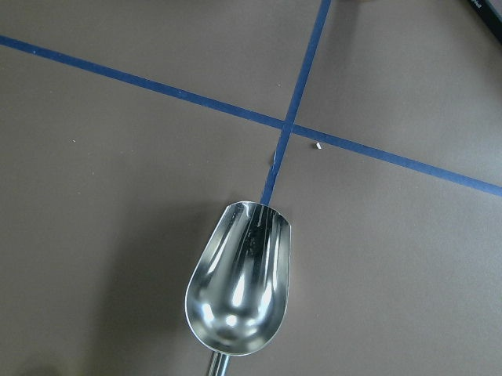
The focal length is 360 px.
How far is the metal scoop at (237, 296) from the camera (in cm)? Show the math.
Real size ≈ 14.8 cm
Endpoints: (213, 349), (277, 211)
Size in the image = √((277 − 213)² + (349 − 211)²) = 152 px
Depth = focal length × real size ÷ size in the image = 360 × 14.8 ÷ 152 = 35.1 cm
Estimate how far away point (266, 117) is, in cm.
39.8
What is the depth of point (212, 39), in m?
0.401
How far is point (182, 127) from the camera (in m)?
0.395
